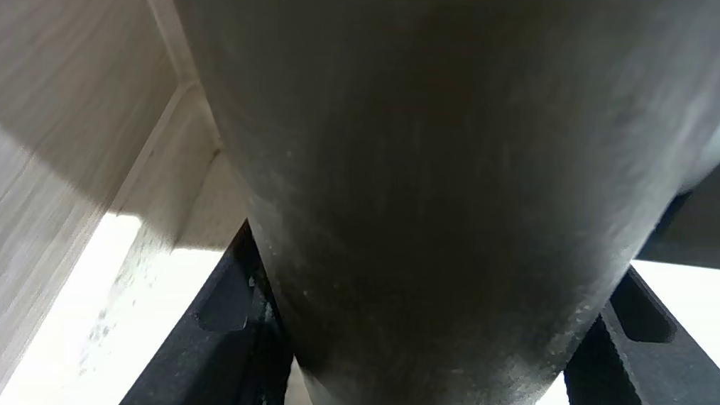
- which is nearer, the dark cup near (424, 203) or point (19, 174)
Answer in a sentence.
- From the camera's viewpoint, the closer of the dark cup near (424, 203) and point (19, 174) is the dark cup near (424, 203).
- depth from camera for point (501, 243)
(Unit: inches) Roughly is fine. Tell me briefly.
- The z-distance from the camera to point (501, 243) is 2 in.
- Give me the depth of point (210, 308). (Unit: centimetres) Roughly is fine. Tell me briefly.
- The depth of point (210, 308) is 9 cm.
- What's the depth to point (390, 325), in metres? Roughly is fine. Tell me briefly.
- Looking through the camera, point (390, 325) is about 0.07 m away.
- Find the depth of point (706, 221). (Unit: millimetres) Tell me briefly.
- Along the camera's viewing axis, point (706, 221) is 205 mm out.
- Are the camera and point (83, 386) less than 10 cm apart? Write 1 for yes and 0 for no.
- 0
